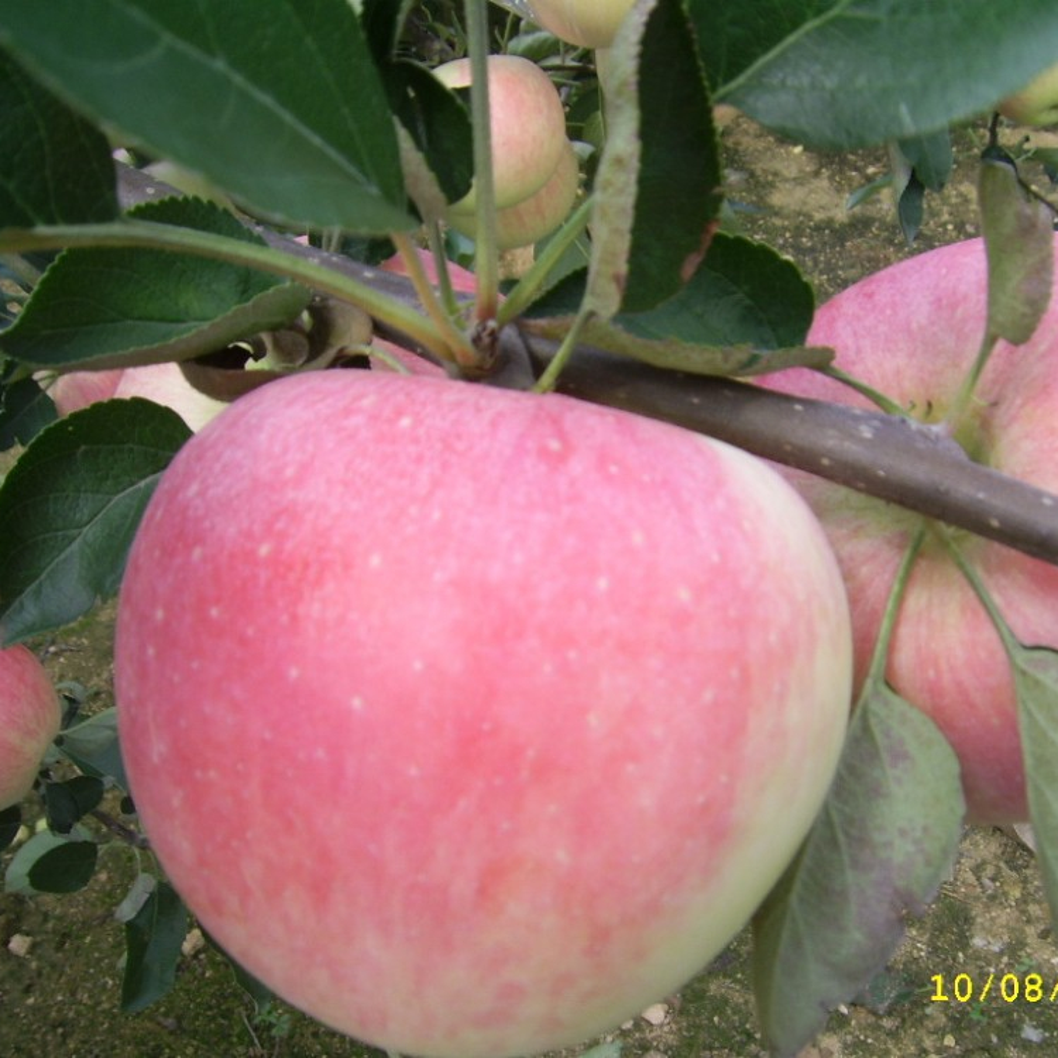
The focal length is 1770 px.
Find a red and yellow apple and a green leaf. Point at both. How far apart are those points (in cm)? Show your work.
Red and yellow apple: pixel (136, 385), depth ≈ 43.5 cm
Green leaf: pixel (706, 318), depth ≈ 30.8 cm
Gap in the image plane ≈ 12.7 cm
Depth gap = 43.5 - 30.8 = 12.7 cm
Straight-line distance = √(gap in the image plane² + depth gap²) = √(12.7² + 12.7²) = 18.0 cm
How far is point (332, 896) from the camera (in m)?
0.269
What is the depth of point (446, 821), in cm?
26.2
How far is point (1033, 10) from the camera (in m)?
0.273
